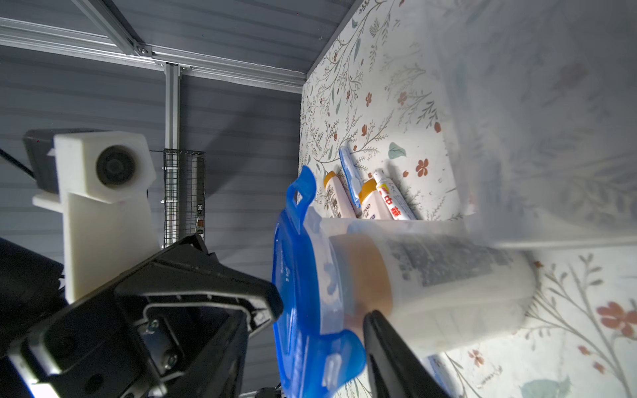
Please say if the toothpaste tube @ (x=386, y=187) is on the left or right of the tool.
It's right for the toothpaste tube @ (x=386, y=187).
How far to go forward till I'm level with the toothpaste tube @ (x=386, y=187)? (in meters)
The toothpaste tube @ (x=386, y=187) is 0.163 meters ahead.
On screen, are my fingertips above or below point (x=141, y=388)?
The fingertips appear above point (x=141, y=388) in the picture.
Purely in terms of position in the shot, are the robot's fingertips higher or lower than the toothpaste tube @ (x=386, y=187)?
In the shot, the robot's fingertips appear lower than the toothpaste tube @ (x=386, y=187).
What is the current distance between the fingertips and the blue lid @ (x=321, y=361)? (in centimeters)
approx 1.4 centimeters
